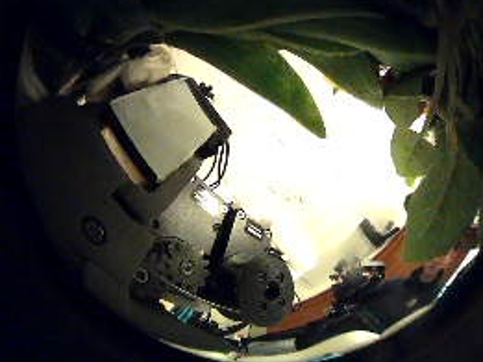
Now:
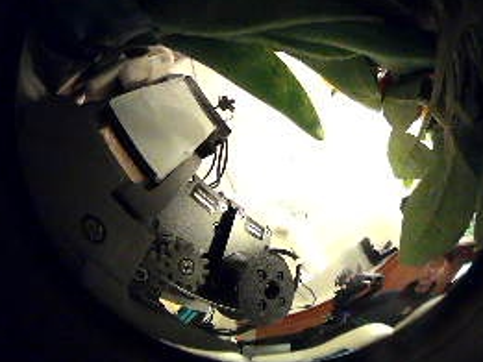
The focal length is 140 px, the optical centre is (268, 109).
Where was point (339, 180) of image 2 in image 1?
[332, 160]
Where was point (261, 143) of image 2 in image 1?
[247, 129]
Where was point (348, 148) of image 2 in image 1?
[339, 127]
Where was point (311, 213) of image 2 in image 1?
[306, 197]
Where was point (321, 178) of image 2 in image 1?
[312, 160]
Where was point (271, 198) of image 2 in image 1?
[262, 185]
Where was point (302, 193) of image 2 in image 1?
[294, 177]
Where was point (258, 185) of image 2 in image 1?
[248, 173]
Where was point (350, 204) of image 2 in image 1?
[346, 184]
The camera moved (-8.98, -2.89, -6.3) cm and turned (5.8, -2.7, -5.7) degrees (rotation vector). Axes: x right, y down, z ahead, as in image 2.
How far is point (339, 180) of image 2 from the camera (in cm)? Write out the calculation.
In image 1: (332, 160)
Lens distortion: too large to triangulate
Depth ≈ 107.8 cm
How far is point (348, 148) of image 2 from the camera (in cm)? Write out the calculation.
In image 1: (339, 127)
Lens distortion: too large to triangulate
Depth ≈ 118.2 cm
